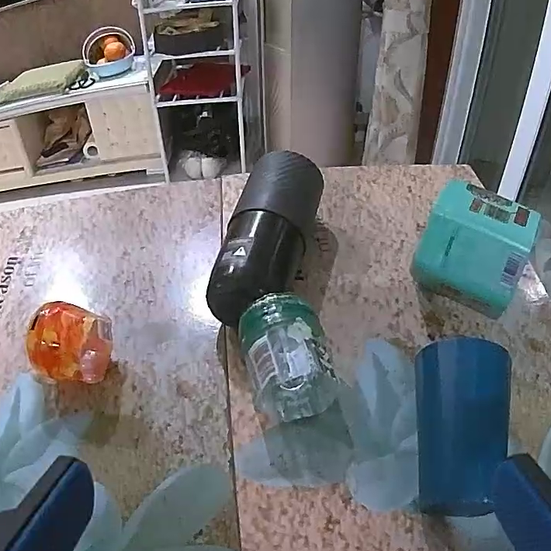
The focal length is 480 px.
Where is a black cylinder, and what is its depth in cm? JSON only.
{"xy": [275, 211], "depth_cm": 40.2}
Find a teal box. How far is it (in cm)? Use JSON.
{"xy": [474, 250], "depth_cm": 36.8}
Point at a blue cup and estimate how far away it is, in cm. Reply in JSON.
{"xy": [461, 372], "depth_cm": 30.9}
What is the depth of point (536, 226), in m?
0.362
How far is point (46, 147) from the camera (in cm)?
177.6
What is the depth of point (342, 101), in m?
1.583
